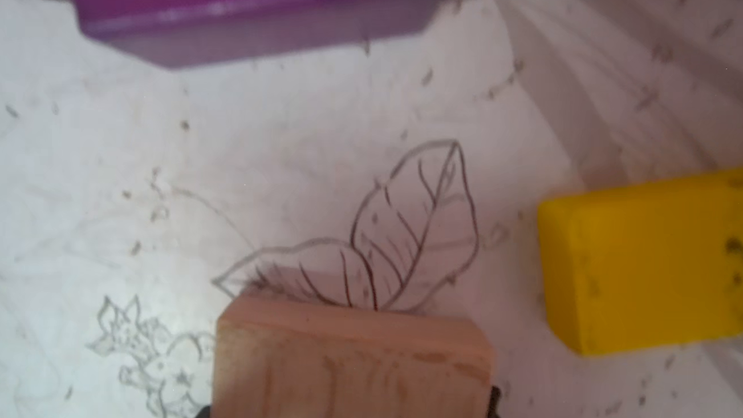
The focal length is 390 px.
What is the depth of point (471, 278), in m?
0.093
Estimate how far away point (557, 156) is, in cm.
8.8
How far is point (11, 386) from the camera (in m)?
0.102
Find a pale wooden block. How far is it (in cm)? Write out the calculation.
Position in the image: (351, 388)
Edge pixels: (214, 375), (487, 403)
Size in pixels = √((487 - 214)² + (403 - 375)²) = 274 px
True size ≈ 5.7 cm
Depth = focal length × true size / size in pixels = 390 × 5.7 / 274 = 8.1 cm
